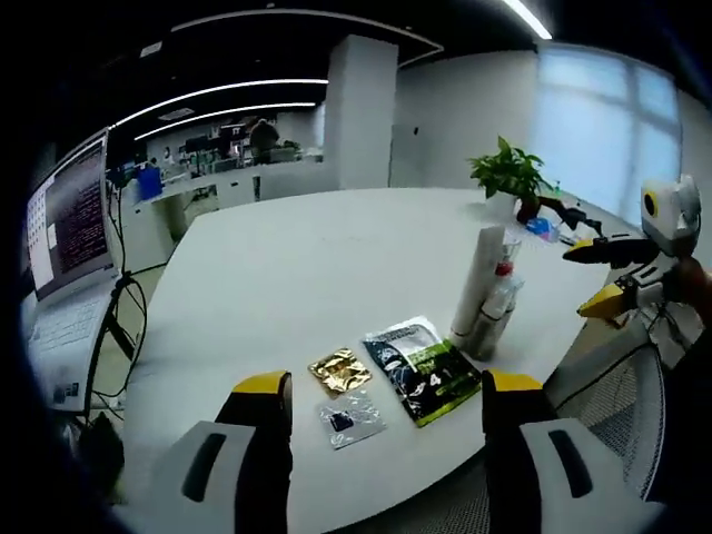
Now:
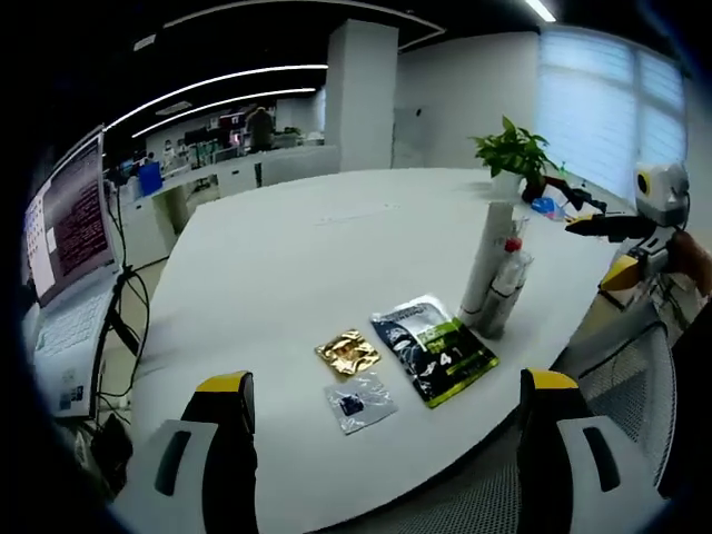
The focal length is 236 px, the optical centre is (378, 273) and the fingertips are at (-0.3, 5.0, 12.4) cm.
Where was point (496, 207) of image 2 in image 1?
[487, 232]
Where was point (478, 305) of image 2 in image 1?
[469, 328]
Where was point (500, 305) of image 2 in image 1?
[490, 328]
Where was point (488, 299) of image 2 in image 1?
[479, 322]
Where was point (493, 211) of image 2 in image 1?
[484, 236]
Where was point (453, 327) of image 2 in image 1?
[443, 349]
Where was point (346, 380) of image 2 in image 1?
[337, 397]
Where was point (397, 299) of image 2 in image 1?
[390, 320]
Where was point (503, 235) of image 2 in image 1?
[494, 259]
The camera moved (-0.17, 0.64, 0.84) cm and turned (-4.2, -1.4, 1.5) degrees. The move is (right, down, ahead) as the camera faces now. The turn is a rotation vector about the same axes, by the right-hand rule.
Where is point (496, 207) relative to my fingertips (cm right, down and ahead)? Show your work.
Same point in image 1: (487, 232)
Lens distortion: too large to triangulate
Depth ≈ 21.7 cm
Right of the camera ≈ 12.3 cm
Down from the camera ≈ -6.9 cm
From the fingertips = (right, down, depth) - fingertips = (12.3, -6.9, 21.7) - (-0.3, 5.0, 12.4) = (12.6, -11.9, 9.3) cm
Is that point where the fingertips would close? no
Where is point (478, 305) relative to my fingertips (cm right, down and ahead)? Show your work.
Same point in image 1: (469, 328)
Lens distortion: small
With the camera's turn undone = (469, 328) rotated by (4.2, 1.4, -1.5) degrees = (476, 308)
Shift in y = 308 - 305 = 3 px, too small to triangulate
Depth ≈ 29.1 cm
Right of the camera ≈ 13.3 cm
Down from the camera ≈ 4.2 cm
From the fingertips = (right, down, depth) - fingertips = (13.3, 4.2, 29.1) - (-0.3, 5.0, 12.4) = (13.6, -0.8, 16.7) cm
Is that point where the fingertips would close? no
